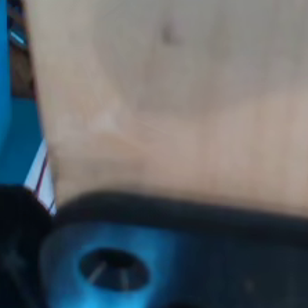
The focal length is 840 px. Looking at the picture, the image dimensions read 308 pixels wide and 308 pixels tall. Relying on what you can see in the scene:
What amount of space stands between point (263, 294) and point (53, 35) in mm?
54

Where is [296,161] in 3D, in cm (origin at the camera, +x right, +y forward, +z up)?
(2.0, 11.7, -0.1)

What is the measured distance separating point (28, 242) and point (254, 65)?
0.190 feet

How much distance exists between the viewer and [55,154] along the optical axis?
0.125 m

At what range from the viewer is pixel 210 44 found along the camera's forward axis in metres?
0.106

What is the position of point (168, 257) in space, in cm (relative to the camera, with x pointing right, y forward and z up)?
(0.2, 13.1, -1.6)

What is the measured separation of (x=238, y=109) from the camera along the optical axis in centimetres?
11.3

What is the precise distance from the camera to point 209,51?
0.107 metres

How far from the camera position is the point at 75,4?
105 millimetres

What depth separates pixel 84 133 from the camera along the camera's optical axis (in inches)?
4.78

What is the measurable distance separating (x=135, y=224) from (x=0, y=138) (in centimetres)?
120.0

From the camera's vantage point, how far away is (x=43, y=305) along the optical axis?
142mm

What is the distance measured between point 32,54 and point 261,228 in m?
0.042

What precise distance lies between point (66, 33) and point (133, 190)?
29 millimetres

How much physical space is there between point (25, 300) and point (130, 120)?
4.3cm

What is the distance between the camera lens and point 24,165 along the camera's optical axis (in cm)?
129.5

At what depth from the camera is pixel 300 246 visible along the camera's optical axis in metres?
0.124

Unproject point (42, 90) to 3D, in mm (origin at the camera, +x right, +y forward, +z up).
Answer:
(-15, 117, 9)
